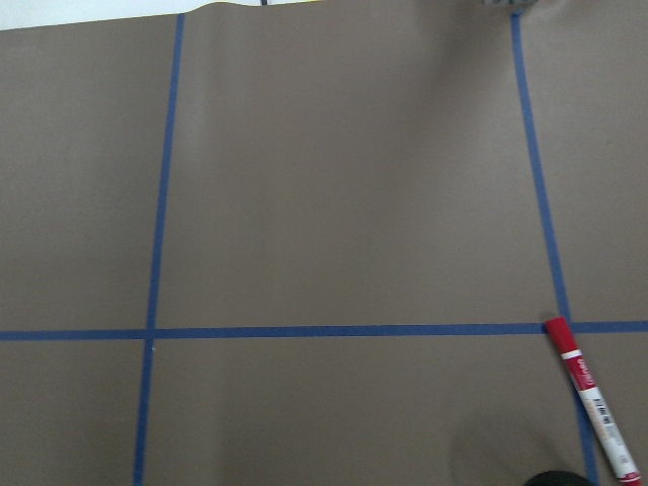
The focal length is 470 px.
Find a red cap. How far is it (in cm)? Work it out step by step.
Position in the image: (559, 329)
Endpoints: (554, 319), (568, 351)
Span in pixels = √((568 − 554)² + (351 − 319)²) = 35 px
Physical span ≈ 3.0 cm
Depth = focal length × physical span ÷ span in pixels = 470 × 3.0 ÷ 35 = 40.3 cm
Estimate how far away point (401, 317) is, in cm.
45.1
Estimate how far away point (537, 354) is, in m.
0.427
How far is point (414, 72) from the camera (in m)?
0.529
